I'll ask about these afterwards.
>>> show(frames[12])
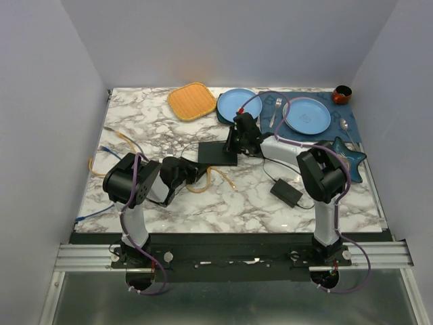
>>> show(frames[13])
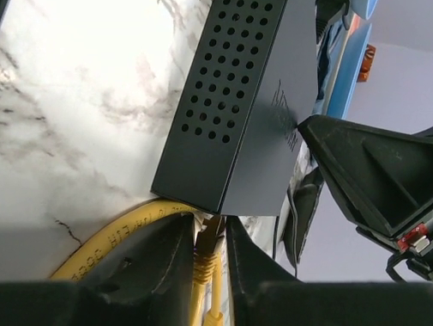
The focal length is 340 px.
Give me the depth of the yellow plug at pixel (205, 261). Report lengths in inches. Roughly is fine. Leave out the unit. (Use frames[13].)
6
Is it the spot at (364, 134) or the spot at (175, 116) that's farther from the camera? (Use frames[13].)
spot at (364, 134)
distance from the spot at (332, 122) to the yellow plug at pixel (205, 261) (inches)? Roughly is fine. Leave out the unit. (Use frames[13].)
4
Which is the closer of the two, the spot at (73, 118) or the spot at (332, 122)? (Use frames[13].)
spot at (73, 118)
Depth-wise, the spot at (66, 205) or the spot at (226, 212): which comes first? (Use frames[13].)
spot at (66, 205)
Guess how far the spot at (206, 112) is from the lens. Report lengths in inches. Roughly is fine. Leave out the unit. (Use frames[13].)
4
